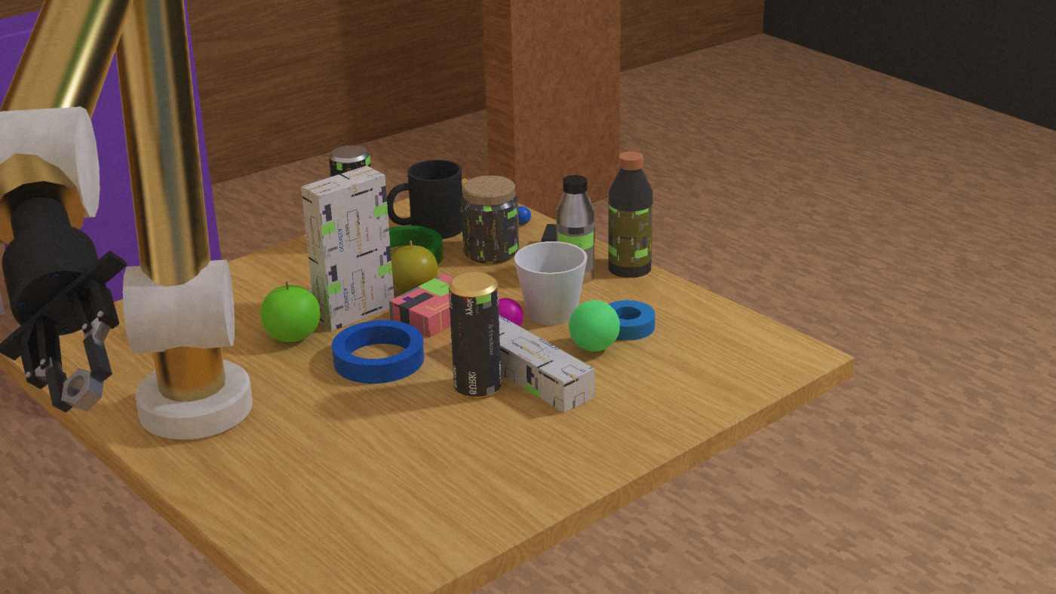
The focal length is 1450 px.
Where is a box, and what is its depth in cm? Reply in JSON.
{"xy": [348, 246], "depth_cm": 170.6}
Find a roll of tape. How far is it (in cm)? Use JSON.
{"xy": [381, 365], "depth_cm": 161.8}
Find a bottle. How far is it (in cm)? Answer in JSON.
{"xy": [577, 220], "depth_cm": 178.7}
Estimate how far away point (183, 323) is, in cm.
148.1
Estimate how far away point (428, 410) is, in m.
1.576
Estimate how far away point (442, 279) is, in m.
1.790
